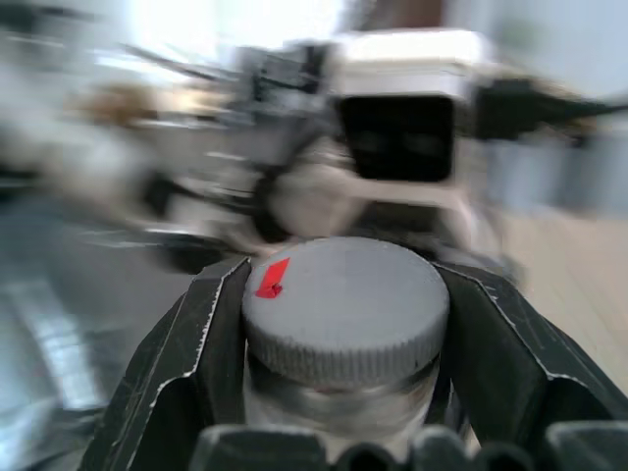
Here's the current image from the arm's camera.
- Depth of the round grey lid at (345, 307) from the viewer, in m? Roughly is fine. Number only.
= 0.08
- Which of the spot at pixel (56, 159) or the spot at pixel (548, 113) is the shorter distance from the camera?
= spot at pixel (548, 113)
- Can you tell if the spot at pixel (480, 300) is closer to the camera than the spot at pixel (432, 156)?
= Yes.
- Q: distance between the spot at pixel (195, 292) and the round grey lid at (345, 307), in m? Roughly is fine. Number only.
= 0.03
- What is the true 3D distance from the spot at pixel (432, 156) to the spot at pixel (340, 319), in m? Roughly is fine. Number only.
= 0.07
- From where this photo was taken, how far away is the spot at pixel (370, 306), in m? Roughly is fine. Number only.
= 0.08
